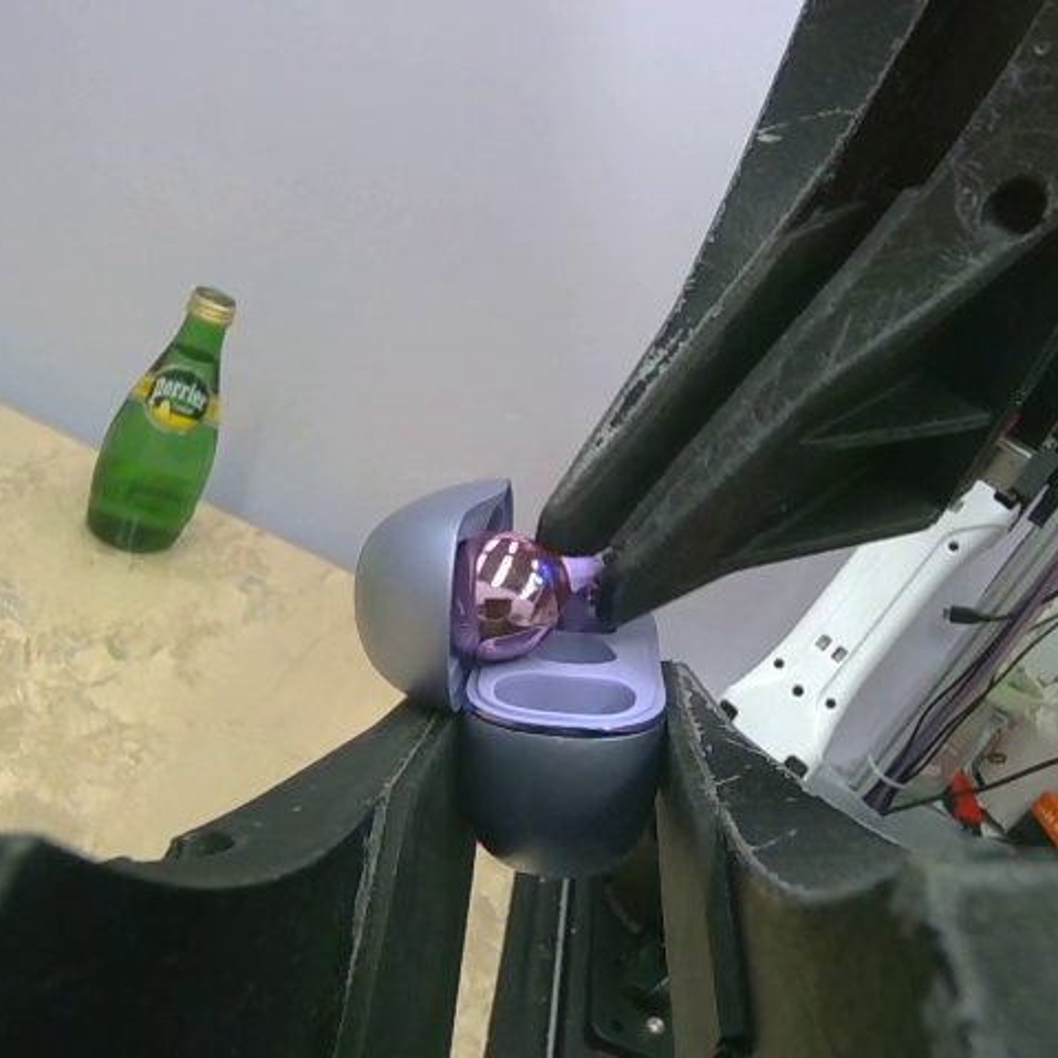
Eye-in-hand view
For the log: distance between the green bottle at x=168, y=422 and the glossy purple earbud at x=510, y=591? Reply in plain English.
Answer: The real-world distance between the green bottle and the glossy purple earbud is approximately 52.4 centimeters.
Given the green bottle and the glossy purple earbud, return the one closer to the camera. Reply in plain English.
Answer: Comparing the green bottle with the glossy purple earbud, the nearer to the camera is the glossy purple earbud.
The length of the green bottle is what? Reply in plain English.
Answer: The estimated length of the green bottle is 19.0 centimeters.
